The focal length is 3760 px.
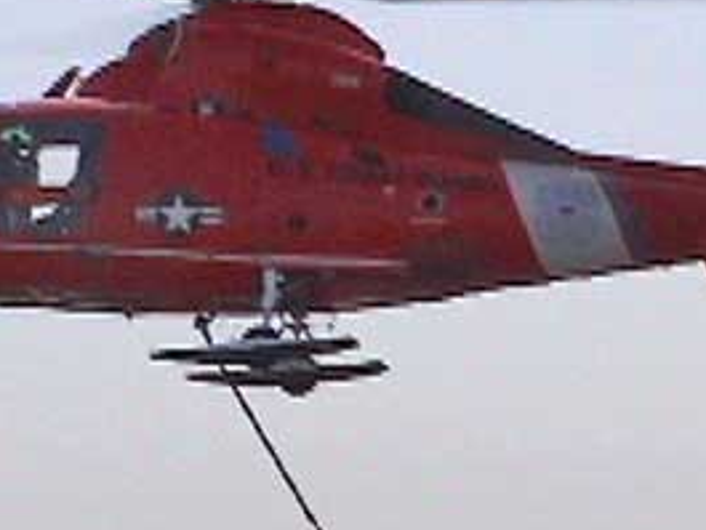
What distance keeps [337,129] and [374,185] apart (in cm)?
71

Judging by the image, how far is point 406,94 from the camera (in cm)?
3967

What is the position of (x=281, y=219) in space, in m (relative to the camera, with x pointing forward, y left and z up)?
(39.71, 0.76, 0.48)

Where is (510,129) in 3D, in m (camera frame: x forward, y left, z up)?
(39.70, -1.66, 1.43)

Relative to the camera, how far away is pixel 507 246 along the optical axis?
39.5 m

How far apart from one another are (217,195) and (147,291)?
4.32 ft

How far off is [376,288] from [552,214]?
2253mm

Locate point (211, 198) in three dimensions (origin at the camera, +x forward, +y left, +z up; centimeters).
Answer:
(3963, 148, 70)

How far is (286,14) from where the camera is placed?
39623 mm

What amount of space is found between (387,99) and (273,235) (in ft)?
6.13

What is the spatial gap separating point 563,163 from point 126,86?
15.7ft

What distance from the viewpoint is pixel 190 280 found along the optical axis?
3992 cm

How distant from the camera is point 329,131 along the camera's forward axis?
130ft

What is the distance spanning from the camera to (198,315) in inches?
1596

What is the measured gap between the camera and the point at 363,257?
1566 inches

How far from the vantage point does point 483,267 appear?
3988cm

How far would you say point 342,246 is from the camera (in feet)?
130

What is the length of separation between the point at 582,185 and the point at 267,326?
3618 mm
